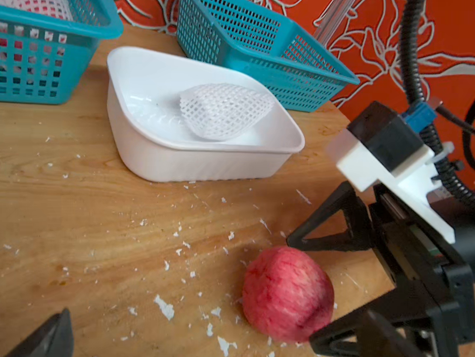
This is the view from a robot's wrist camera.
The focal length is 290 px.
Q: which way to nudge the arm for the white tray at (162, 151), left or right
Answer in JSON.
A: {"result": "left"}
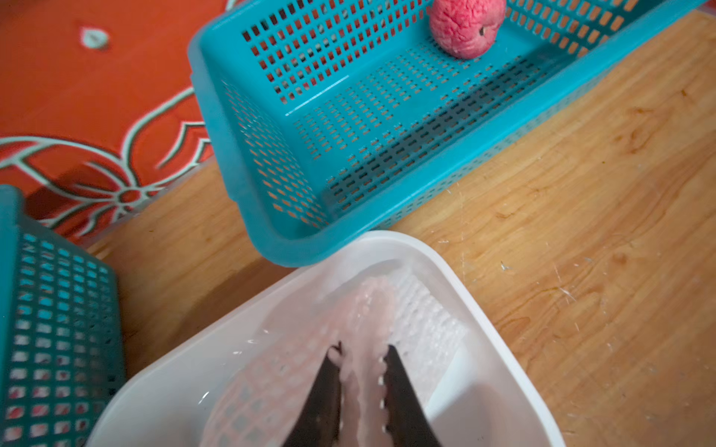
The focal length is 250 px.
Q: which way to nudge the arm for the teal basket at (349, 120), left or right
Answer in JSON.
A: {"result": "left"}
